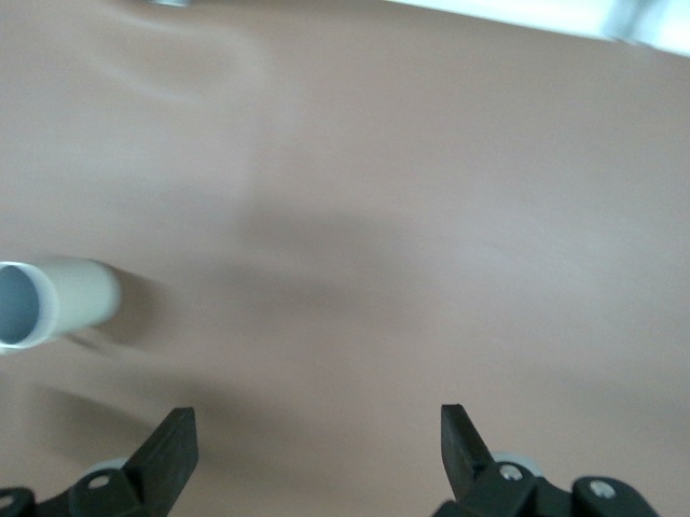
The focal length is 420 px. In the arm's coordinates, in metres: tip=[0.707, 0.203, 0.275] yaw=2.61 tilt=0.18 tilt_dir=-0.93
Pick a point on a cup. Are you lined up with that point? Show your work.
Cup: pixel (51, 296)
Going straight down, the gripper lands at: (378, 304)
Gap right in the picture ≈ -0.298 m
Gap up in the picture ≈ 0.018 m
Picture right, in the arm's axes = (cos(yaw), sin(yaw)) = (cos(2.61), sin(2.61)) = (-0.862, 0.507)
Picture up, in the arm's axes = (-sin(yaw), cos(yaw)) = (-0.507, -0.862)
Move = gap right · picture right + gap up · picture up = -0.298 · (-0.862, 0.507) + 0.018 · (-0.507, -0.862) = (0.248, -0.167) m
New position = tip + move = (0.707, 0.203) + (0.248, -0.167) = (0.955, 0.036) m
Length of the move = √(0.248² + (-0.167)²) = 0.299 m
Lined up (within 0.02 m)? 0.299 ≥ 0.02, so no
